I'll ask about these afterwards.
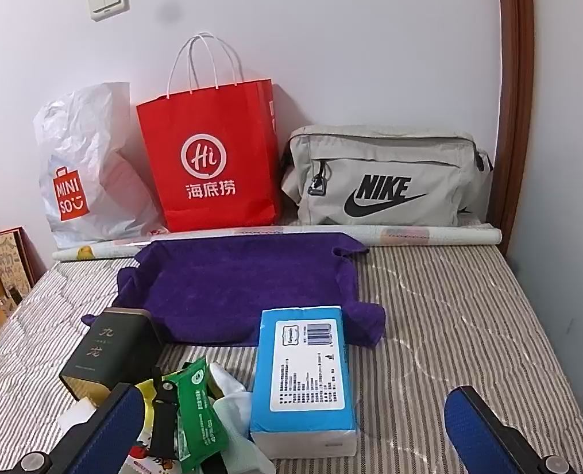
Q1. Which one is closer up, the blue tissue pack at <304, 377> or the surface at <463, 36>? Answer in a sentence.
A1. Comparing the blue tissue pack at <304, 377> with the surface at <463, 36>, the nearer to the camera is the blue tissue pack at <304, 377>.

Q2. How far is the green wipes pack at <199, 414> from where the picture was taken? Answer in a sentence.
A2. The green wipes pack at <199, 414> has a depth from the camera of 29.0 cm.

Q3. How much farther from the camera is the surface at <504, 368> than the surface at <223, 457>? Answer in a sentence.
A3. Subtracting the depth of the surface at <223, 457> from that of the surface at <504, 368> gives 9.1 cm.

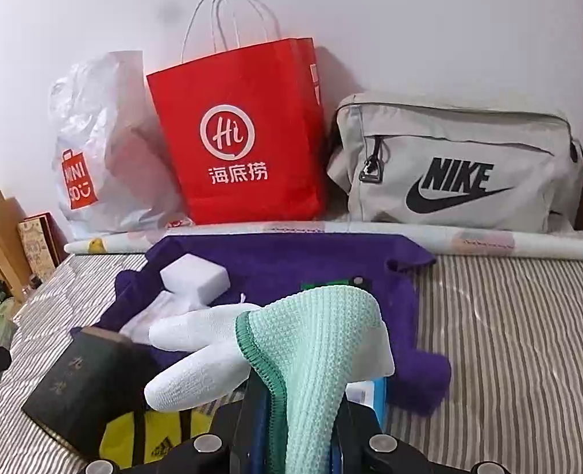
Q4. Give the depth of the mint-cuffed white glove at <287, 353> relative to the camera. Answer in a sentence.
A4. The distance from the camera to the mint-cuffed white glove at <287, 353> comes out to 9.8 cm.

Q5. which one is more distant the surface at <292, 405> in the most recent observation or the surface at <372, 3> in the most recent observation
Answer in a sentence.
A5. Between the surface at <292, 405> in the most recent observation and the surface at <372, 3> in the most recent observation, the greater distance from the camera belongs to the surface at <372, 3> in the most recent observation.

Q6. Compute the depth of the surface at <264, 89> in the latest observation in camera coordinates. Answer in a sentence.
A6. From where the picture was taken, the surface at <264, 89> in the latest observation is about 44.5 cm away.

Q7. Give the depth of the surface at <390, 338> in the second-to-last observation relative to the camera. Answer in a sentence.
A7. The camera sees the surface at <390, 338> in the second-to-last observation at a depth of 41.1 cm.

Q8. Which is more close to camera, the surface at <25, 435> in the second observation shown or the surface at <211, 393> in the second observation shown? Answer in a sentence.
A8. Between the surface at <211, 393> in the second observation shown and the surface at <25, 435> in the second observation shown, the nearer to the camera turns out to be the surface at <211, 393> in the second observation shown.

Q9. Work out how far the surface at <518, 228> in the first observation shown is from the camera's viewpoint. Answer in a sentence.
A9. Along the camera's viewing axis, the surface at <518, 228> in the first observation shown is 67.4 cm out.

